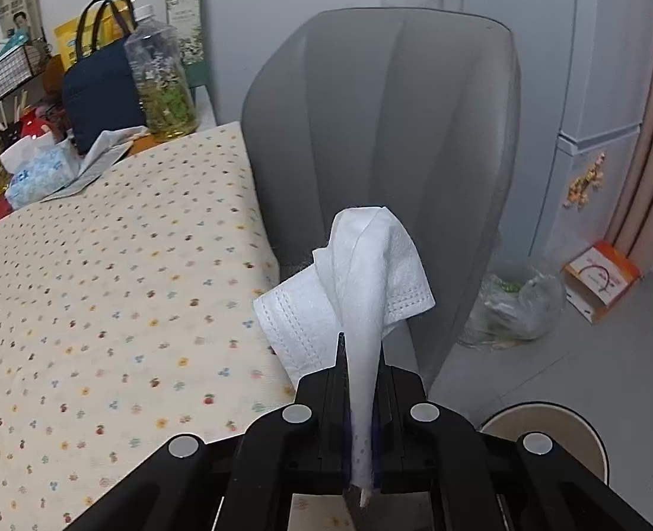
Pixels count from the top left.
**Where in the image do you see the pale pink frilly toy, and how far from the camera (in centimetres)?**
No pale pink frilly toy in view, so I can't say.

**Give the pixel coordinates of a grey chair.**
(386, 156)

